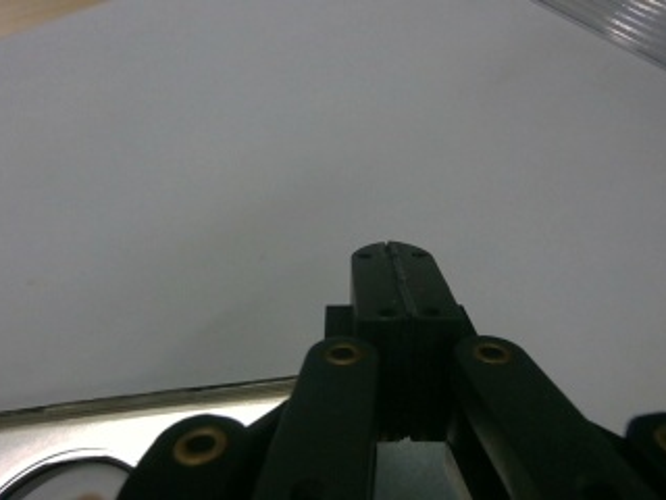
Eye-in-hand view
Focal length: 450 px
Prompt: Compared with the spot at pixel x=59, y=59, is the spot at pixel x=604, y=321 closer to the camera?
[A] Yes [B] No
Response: [A] Yes

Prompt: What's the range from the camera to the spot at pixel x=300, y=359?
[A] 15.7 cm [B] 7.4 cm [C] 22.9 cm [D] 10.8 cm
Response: [A] 15.7 cm

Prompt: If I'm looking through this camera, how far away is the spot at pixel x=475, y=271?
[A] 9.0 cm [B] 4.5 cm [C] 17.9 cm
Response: [C] 17.9 cm

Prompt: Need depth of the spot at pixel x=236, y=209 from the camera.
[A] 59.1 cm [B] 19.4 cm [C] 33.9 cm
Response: [B] 19.4 cm

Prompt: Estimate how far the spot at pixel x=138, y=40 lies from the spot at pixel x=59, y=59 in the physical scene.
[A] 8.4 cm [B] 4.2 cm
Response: [B] 4.2 cm

